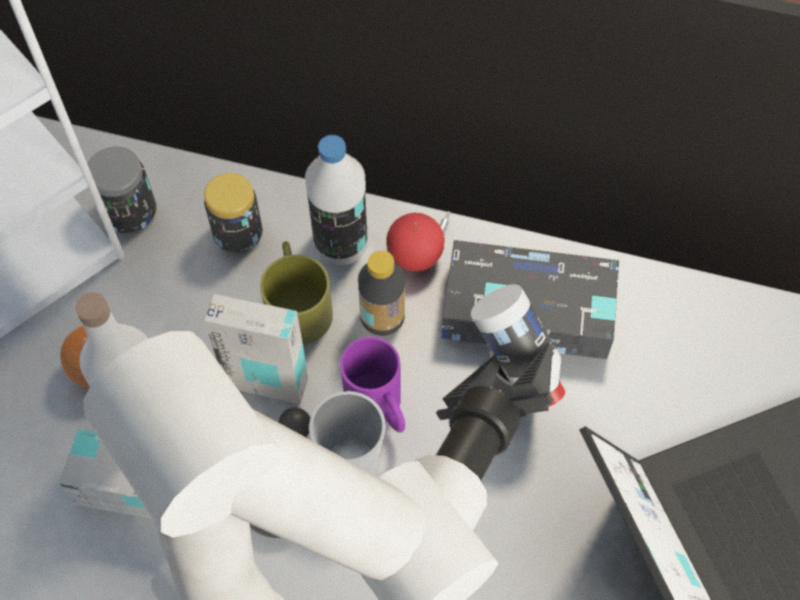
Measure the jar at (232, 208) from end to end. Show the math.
Real size ≈ 10.5 cm
Edge pixels: (223, 174), (244, 251)
Apparent size = √((244 - 223)² + (251 - 174)²) = 80 px
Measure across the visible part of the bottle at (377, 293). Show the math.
Real size ≈ 5.3 cm
Edge pixels: (358, 293), (404, 293)
Apparent size = 404 - 358 = 46 px
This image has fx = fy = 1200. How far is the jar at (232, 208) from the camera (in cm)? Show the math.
Distance from the camera = focal length × real size / apparent size = 1200 × 10.5 / 80 = 157.5 cm
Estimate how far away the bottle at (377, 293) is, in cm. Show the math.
Distance from the camera = focal length × real size / apparent size = 1200 × 5.3 / 46 = 138.3 cm
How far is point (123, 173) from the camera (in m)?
1.471
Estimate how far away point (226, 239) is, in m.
1.499
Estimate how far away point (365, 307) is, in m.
1.427
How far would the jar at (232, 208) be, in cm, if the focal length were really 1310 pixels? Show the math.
Distance from the camera = focal length × real size / apparent size = 1310 × 10.5 / 80 = 171.9 cm
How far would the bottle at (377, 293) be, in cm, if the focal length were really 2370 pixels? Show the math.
Distance from the camera = focal length × real size / apparent size = 2370 × 5.3 / 46 = 273.1 cm
